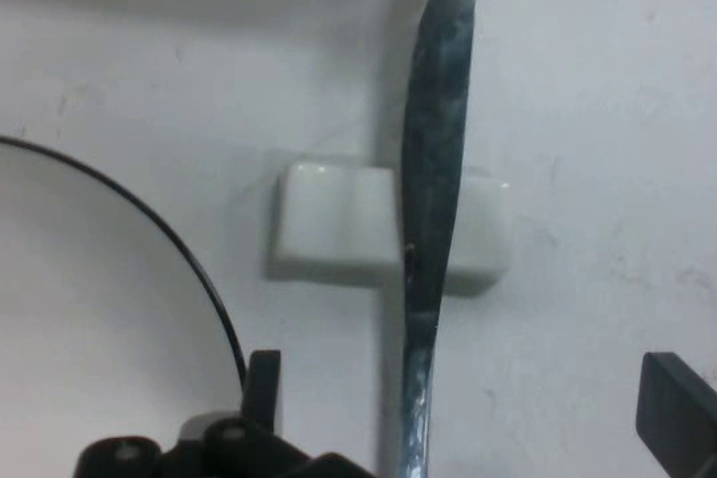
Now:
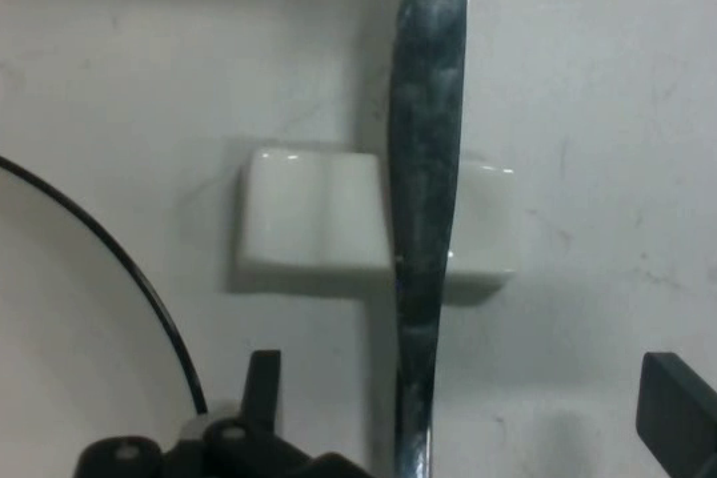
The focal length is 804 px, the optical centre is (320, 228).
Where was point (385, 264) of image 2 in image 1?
[396, 260]
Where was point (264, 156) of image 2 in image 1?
[299, 168]
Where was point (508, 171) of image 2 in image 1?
[505, 184]
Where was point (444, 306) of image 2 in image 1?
[444, 298]
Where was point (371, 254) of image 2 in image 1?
[384, 252]
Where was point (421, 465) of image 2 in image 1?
[422, 428]
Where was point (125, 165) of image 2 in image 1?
[184, 173]
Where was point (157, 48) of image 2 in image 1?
[213, 76]
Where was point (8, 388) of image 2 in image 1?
[87, 352]
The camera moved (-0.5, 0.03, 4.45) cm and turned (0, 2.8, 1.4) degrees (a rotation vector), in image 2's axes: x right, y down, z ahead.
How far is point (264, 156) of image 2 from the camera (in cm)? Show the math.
In image 1: (299, 168)
Lens distortion: small
Corrected for the turn = (299, 168) rotated by (0, -2.8, -1.4) degrees = (258, 169)
Parallax in y = 169 − 156 = 13 px
Pixels from centre = 169 − 228 = -59 px
Depth = (focal length × move down − pixels from centre × move ahead) / parallax = (804 × 0.03 − (-59) × 4.45) / 13 = (24.12 − (-262.55)) / 13 = 286.67 / 13 = 22.1 cm
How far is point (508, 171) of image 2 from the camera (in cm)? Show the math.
In image 1: (505, 184)
Lens distortion: small
Corrected for the turn = (505, 184) rotated by (0, -2.8, -1.4) degrees = (463, 180)
Parallax in x = 463 − 508 = -45 px
Pixels from centre = 463 − 320 = 143 px
Depth = (focal length × move right − pixels from centre × move ahead) / parallax = (804 × (-0.5) − 143 × 4.45) / (-45) = (-402 − 636.35) / (-45) = -1038.35 / (-45) = 23.1 cm
